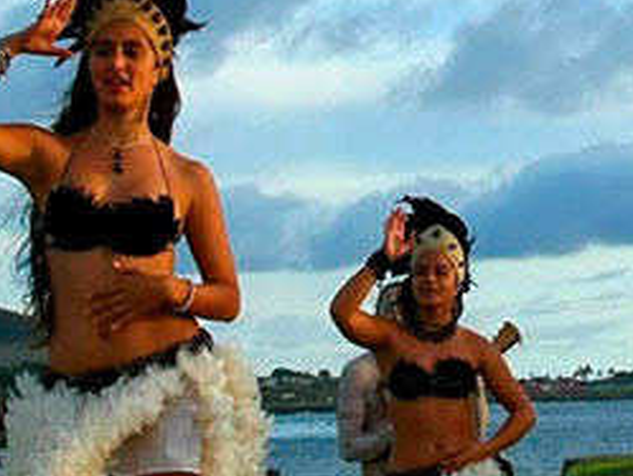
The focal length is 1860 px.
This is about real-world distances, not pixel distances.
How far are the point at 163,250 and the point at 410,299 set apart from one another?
2.51m

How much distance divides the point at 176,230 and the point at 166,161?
244 millimetres

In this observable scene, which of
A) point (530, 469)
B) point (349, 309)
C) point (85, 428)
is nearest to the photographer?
point (85, 428)

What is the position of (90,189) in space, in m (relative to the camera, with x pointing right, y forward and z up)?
(-0.67, 5.57, 0.14)

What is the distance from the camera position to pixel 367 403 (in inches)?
353

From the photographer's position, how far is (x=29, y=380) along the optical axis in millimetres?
5663

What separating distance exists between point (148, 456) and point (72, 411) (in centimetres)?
26

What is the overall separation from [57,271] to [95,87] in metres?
0.59

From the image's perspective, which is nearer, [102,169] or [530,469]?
[102,169]

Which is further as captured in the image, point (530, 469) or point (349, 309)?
point (530, 469)

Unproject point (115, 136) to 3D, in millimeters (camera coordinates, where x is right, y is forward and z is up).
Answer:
(-609, 5693, 309)

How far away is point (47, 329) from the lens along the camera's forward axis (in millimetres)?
5733

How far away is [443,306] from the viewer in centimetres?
782

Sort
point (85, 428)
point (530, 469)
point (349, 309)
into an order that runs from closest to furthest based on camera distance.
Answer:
point (85, 428), point (349, 309), point (530, 469)

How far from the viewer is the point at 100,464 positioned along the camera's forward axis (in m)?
5.34

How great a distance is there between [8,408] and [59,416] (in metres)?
0.31

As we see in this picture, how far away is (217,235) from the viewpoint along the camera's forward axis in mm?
5710

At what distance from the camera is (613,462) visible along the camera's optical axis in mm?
20679

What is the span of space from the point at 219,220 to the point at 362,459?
3283 mm

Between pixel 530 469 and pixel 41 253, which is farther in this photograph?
pixel 530 469

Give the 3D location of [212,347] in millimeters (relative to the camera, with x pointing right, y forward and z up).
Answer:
(-311, 5578, -327)

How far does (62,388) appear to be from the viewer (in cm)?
551

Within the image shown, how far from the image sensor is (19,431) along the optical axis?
5.54 meters
